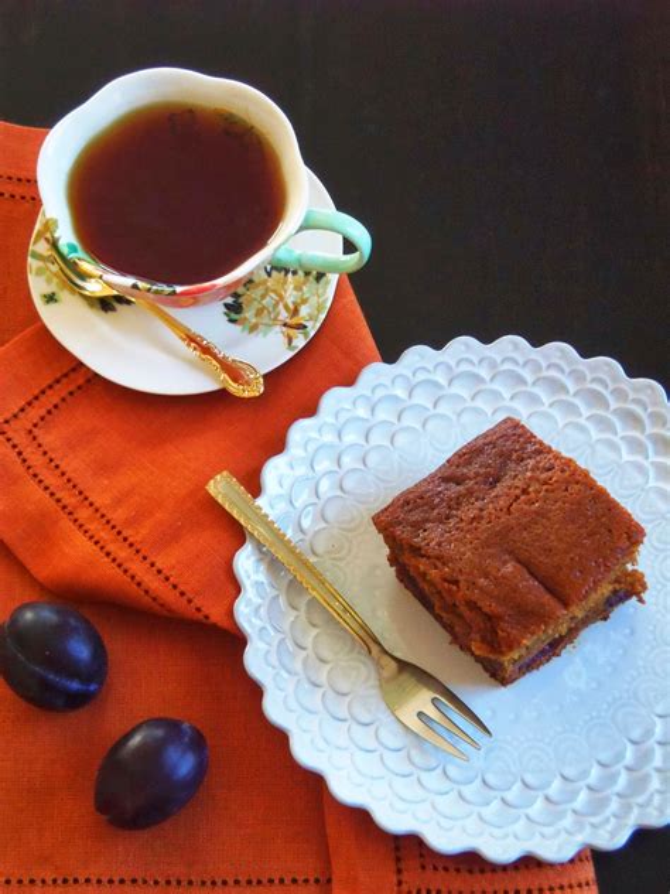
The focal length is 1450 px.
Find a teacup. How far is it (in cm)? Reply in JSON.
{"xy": [212, 99], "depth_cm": 56.1}
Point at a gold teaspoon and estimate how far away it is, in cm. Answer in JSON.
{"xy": [191, 340], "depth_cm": 56.3}
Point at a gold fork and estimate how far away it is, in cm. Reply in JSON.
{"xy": [390, 668], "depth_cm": 53.9}
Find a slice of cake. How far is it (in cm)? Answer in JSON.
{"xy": [512, 549], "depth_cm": 53.5}
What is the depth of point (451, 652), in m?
0.553
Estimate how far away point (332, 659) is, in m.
0.546
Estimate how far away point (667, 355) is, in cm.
61.6
